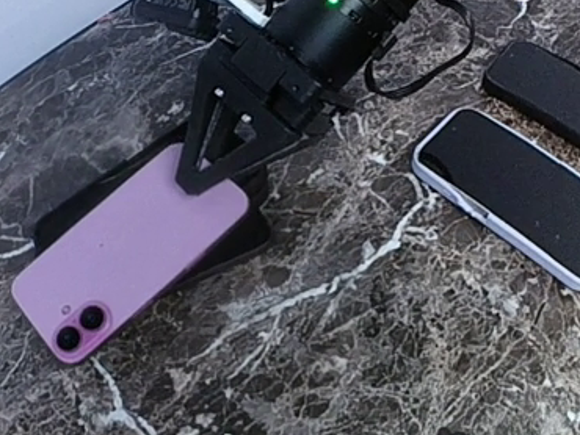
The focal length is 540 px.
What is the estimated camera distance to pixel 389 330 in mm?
303

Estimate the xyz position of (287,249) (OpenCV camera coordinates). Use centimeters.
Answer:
(-0.1, 2.0, 33.8)

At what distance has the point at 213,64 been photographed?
0.889ft

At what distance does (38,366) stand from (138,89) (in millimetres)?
246

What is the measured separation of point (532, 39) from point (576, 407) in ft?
1.052

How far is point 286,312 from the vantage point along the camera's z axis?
0.315 meters

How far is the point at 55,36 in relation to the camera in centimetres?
49.8

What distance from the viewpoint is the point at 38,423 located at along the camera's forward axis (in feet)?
0.909

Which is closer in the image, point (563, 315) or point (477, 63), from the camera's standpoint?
point (563, 315)

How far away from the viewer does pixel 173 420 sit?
0.916 ft

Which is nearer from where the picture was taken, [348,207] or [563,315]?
[563,315]

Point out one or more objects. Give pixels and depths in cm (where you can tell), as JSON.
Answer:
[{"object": "flat black slab", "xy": [574, 107], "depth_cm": 37.7}, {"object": "marble counter", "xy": [336, 362], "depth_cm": 29.5}, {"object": "purple phone", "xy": [132, 262], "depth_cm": 29.7}, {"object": "open black phone case", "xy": [72, 218]}, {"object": "white-edged phone", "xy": [519, 194], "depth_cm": 33.6}]

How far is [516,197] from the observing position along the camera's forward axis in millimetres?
334

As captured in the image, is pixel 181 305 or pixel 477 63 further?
pixel 477 63

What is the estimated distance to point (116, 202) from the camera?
12.40 inches

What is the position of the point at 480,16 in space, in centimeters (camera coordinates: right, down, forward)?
(18.4, -18.4, 46.3)

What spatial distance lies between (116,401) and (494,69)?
36.4cm

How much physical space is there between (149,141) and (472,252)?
24.6 centimetres
